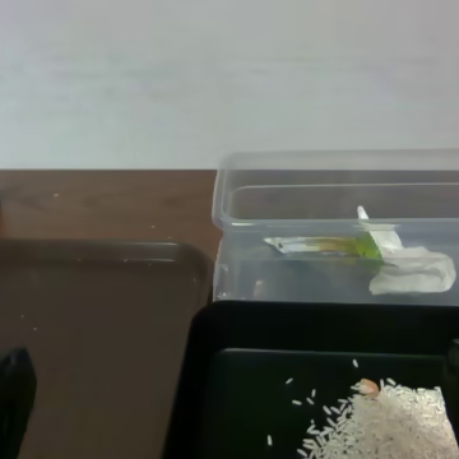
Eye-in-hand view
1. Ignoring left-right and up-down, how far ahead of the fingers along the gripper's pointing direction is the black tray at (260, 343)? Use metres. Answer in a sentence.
Looking down the gripper's axis, the fingertips are behind the black tray at (260, 343) by 0.18 metres.
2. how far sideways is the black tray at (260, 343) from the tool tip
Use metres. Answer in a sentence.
For the fingers to line up with the black tray at (260, 343), the hand should shift 0.02 metres to the right.
